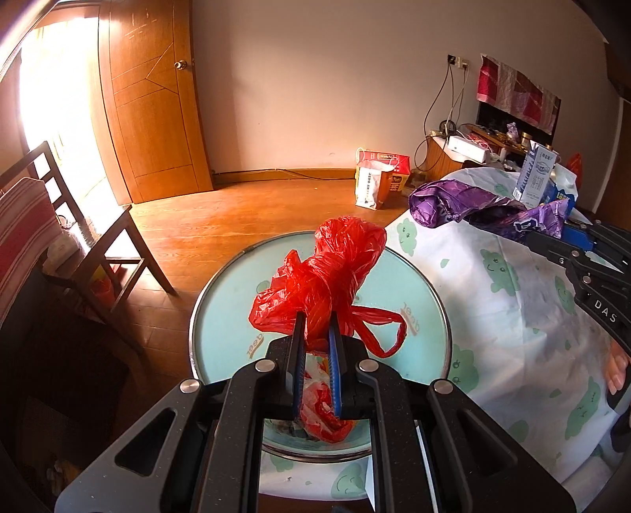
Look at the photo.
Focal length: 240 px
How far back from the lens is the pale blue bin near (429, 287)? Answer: I'd say 21.0 centimetres.
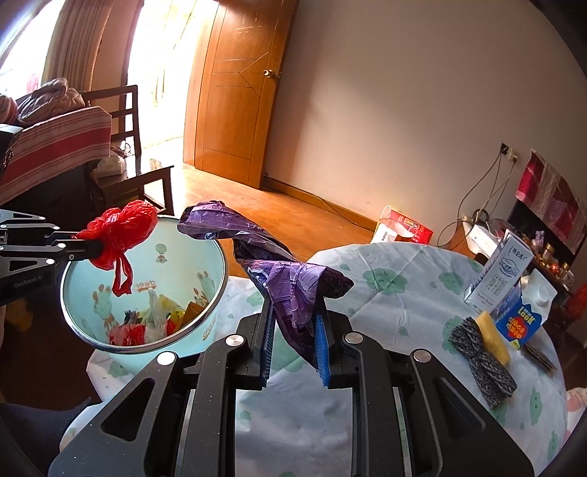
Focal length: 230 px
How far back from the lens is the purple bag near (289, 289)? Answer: I'd say 10.0 centimetres.
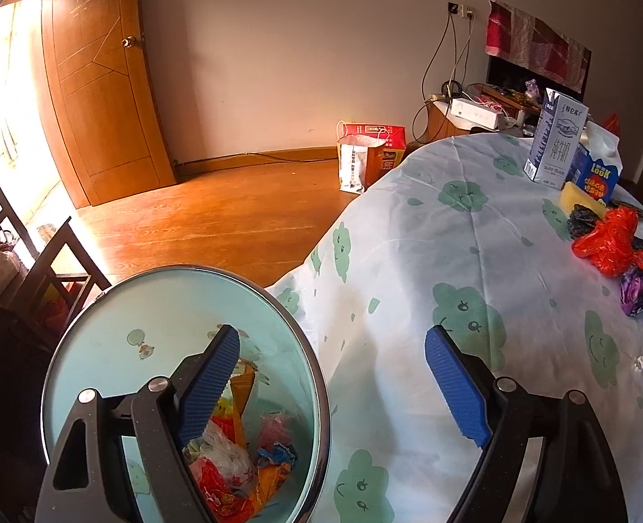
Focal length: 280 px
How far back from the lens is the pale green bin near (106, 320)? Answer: I'd say 18.3 centimetres.
